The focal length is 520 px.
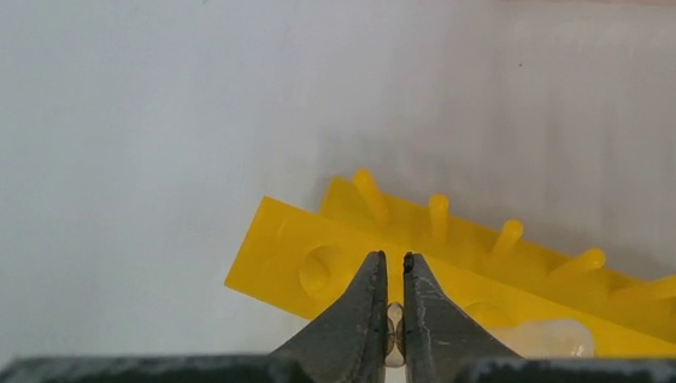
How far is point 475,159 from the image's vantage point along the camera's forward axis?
0.963 feet

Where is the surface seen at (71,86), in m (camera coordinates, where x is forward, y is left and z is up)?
(0.359, 0.171, 0.068)

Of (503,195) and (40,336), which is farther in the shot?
(40,336)

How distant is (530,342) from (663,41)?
0.840ft

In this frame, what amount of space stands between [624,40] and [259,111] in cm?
22.7

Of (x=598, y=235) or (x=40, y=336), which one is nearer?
(x=598, y=235)

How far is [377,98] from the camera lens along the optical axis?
1.037 ft

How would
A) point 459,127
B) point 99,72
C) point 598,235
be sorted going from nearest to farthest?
point 598,235 < point 459,127 < point 99,72

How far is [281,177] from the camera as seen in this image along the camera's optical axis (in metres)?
0.31

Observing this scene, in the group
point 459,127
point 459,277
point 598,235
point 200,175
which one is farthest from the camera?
point 200,175

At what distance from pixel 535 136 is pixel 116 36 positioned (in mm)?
279

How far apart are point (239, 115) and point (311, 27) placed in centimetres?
7.3

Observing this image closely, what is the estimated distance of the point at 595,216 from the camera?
27.1 cm

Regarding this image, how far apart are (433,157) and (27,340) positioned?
255mm

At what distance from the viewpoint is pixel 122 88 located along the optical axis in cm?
35.2

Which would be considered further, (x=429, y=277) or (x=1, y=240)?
(x=1, y=240)

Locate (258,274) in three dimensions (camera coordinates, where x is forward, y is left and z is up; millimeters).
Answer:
(204, 30, -32)

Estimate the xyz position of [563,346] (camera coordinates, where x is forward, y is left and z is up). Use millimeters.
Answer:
(118, -54, -37)

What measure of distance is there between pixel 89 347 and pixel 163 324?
44mm

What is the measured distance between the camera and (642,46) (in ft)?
0.96

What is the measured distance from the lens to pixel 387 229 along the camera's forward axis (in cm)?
26.2

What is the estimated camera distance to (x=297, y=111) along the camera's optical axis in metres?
0.32

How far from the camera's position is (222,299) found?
30.0cm
